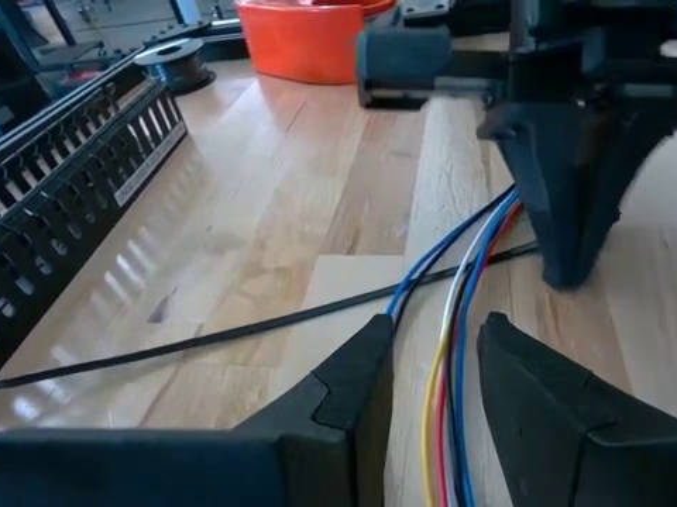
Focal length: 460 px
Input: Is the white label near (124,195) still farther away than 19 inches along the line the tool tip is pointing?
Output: no
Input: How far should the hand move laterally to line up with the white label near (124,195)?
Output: It comes to 7.2 inches left.
